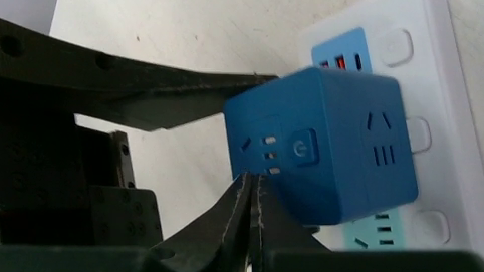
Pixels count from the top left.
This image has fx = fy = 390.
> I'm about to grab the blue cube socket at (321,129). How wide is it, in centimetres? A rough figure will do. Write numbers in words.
eight centimetres
